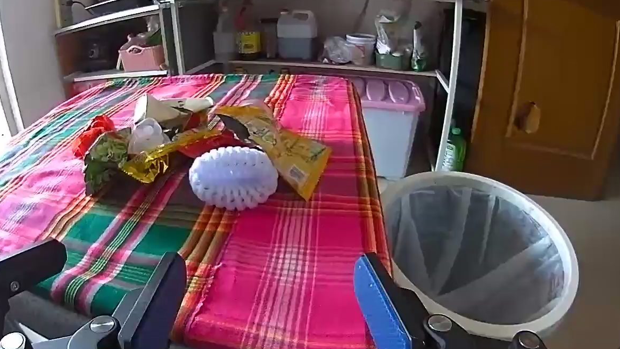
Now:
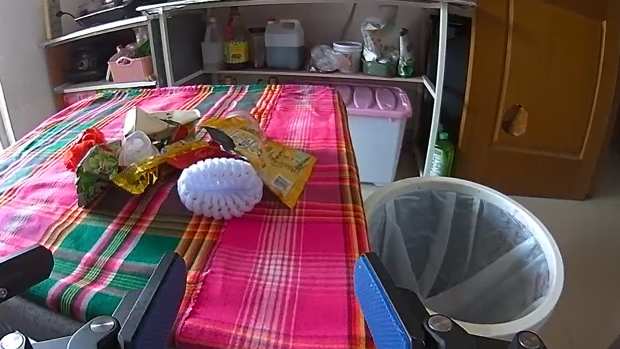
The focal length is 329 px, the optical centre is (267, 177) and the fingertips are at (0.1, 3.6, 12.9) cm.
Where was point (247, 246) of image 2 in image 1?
[260, 239]
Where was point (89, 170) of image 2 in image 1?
[97, 158]
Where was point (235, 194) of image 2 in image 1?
[248, 184]
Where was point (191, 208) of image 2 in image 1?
[203, 198]
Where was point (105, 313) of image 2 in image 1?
[108, 309]
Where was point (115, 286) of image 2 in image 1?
[122, 278]
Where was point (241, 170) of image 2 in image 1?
[256, 159]
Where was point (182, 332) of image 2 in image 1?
[192, 329]
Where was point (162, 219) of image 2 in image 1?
[172, 209]
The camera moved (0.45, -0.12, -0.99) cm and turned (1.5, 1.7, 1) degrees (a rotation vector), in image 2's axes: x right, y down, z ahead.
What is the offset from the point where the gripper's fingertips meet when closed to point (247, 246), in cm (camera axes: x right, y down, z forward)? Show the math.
Match in image 1: (260, 239)
Lens distortion: small
Without the rotation = (260, 239) rotated by (-1.5, -1.7, -1) degrees = (251, 248)
Shift in x = 251 − 247 = 4 px, too small to triangulate
Depth by eye ≈ 24.5 cm
Right of the camera = (x − centre x) × depth / focal length = (247 − 267) × 24.5 / 329 = -1.5 cm
Down from the camera = (y − centre y) × depth / focal length = (246 − 177) × 24.5 / 329 = 5.1 cm
Offset = (right, down, depth) − fingertips = (-1.5, 5.1, 24.5) − (0.1, 3.6, 12.9) = (-1.6, 1.5, 11.6) cm
Between the fingers? no
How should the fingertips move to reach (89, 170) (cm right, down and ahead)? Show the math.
Match in image 1: (97, 158)
Lens distortion: too large to triangulate
Depth by eye ≈ 27.9 cm
Right of the camera ≈ -16.9 cm
Down from the camera ≈ -0.6 cm
Offset = (right, down, depth) − fingertips = (-16.9, -0.6, 27.9) − (0.1, 3.6, 12.9) = (-17.0, -4.2, 15.0) cm
Between the fingers? no
